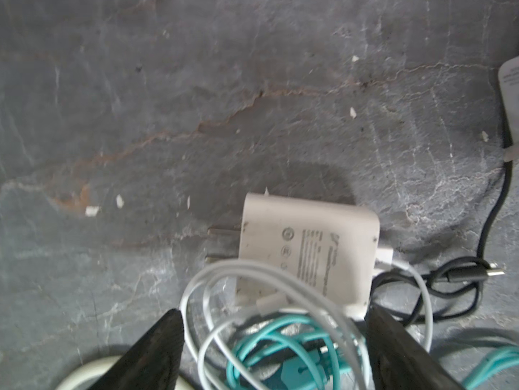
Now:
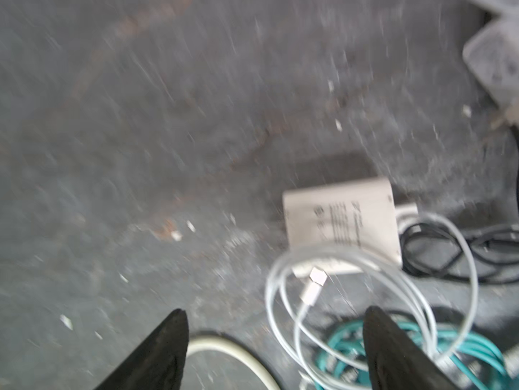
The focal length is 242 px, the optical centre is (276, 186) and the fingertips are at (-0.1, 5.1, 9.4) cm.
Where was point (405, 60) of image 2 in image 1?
[442, 57]
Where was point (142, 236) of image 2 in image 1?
[28, 202]
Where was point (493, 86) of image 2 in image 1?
[516, 115]
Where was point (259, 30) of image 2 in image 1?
out of view
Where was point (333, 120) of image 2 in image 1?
[347, 102]
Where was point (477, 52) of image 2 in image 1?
out of view
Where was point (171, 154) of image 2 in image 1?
[101, 85]
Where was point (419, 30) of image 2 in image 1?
[465, 25]
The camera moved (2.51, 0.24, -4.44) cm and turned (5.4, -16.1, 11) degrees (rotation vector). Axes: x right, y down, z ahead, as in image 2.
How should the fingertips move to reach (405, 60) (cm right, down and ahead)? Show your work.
Same point in image 1: (442, 57)
Lens distortion: small
With the camera's turn undone = (442, 57) rotated by (-5.4, 16.1, -11) degrees = (518, 15)
Shift in x = 518 - 405 = 113 px
Pixels from centre = 518 - 276 = 242 px
Depth = (focal length · move right - pixels from centre · move ahead) / shift = (242 · 2.51 - 242 · (-4.44)) / 113 = (607.42 - (-1074.48)) / 113 = 1681.9 / 113 = 14.9 cm
Right of the camera ≈ 7.9 cm
Down from the camera ≈ -7.2 cm
Offset = (right, down, depth) - fingertips = (7.9, -7.2, 14.9) - (-0.1, 5.1, 9.4) = (8.0, -12.3, 5.5) cm
Between the fingers? no
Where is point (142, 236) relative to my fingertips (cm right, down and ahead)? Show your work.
Same point in image 1: (28, 202)
Lens distortion: small, but non-square pixels can throw off triangulation
Depth by eye ≈ 18.9 cm
Right of the camera ≈ -10.5 cm
Down from the camera ≈ 3.7 cm
Offset = (right, down, depth) - fingertips = (-10.5, 3.7, 18.9) - (-0.1, 5.1, 9.4) = (-10.4, -1.4, 9.5) cm
Between the fingers? no
